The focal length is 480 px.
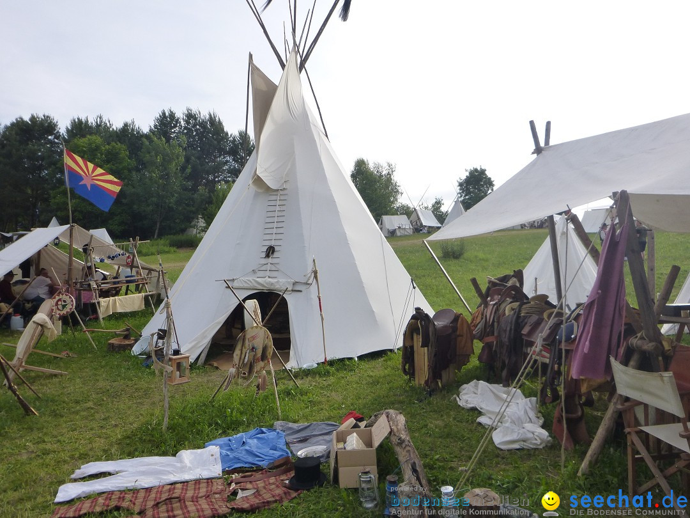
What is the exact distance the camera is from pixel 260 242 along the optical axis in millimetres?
7410

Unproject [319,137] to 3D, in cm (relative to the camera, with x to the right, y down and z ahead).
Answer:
(-45, -209, 824)

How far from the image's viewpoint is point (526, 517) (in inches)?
107

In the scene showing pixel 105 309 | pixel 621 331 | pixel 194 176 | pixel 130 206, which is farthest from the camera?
pixel 194 176

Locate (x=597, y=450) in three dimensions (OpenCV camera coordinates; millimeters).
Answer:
(1804, 1366, 3420)

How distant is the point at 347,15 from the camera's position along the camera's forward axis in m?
8.05

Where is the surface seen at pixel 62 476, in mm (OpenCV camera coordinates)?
(-2285, 1758, 3871)

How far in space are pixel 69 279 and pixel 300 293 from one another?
498 cm

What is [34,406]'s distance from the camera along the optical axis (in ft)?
18.0

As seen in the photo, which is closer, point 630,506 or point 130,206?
point 630,506

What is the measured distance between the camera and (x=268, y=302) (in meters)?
7.87

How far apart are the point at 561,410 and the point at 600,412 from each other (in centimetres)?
79

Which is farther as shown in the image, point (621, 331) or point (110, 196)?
point (110, 196)

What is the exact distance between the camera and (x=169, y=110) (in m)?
38.7

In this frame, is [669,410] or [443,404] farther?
[443,404]

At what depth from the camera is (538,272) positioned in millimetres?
9641

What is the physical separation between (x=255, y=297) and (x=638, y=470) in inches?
223

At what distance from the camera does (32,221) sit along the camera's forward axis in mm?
32281

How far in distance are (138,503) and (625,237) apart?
152 inches

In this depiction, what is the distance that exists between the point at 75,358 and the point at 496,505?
7122 millimetres

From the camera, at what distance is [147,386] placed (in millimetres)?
6148

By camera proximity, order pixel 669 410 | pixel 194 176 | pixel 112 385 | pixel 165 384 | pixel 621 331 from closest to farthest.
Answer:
pixel 669 410, pixel 621 331, pixel 165 384, pixel 112 385, pixel 194 176

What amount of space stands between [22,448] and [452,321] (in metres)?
4.50
